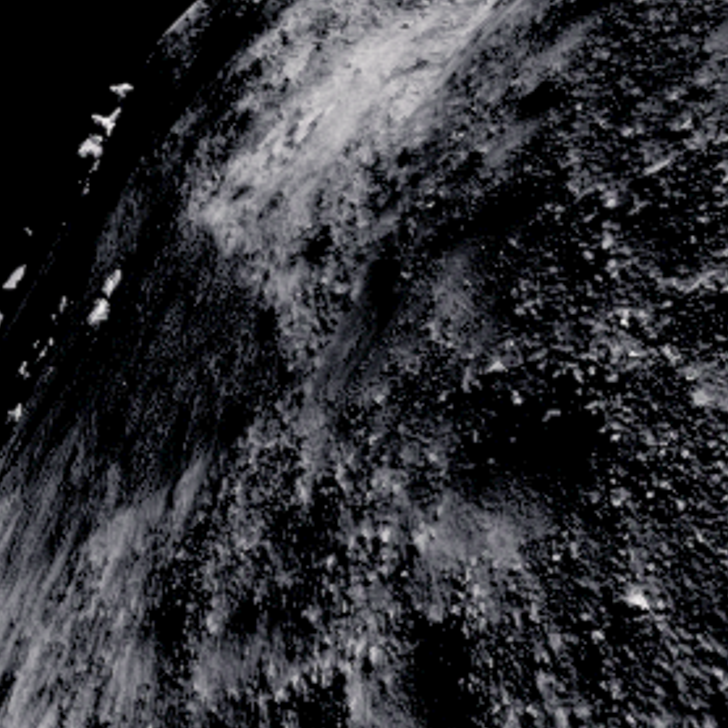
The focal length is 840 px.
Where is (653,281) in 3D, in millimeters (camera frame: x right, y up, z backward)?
(1261, 392, -3766)

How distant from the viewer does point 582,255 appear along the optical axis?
440 centimetres

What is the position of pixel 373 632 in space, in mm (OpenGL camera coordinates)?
(26, -1209, -4333)

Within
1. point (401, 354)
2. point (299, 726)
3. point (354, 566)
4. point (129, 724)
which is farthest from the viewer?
point (129, 724)

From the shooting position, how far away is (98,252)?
1130 inches

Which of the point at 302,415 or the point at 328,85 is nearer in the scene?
the point at 302,415

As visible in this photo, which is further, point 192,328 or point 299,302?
point 192,328

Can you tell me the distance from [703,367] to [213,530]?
4890mm

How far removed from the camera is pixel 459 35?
11555mm

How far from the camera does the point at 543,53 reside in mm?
6593

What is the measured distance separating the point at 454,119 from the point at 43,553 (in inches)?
357

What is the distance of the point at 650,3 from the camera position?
5269 millimetres

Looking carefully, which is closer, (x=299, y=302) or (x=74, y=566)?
(x=299, y=302)

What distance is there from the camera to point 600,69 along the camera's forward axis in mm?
5415

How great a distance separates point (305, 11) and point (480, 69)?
55.5ft

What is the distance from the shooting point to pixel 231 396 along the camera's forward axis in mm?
8966

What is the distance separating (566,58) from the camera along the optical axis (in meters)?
6.06

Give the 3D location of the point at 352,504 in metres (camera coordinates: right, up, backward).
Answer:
(-0.09, -0.77, -5.28)

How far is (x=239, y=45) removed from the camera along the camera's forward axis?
28.1 meters

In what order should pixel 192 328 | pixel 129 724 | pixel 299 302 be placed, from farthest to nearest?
pixel 192 328 → pixel 299 302 → pixel 129 724

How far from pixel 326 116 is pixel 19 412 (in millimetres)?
16816

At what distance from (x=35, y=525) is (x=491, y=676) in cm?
1268

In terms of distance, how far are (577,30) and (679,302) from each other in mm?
3534
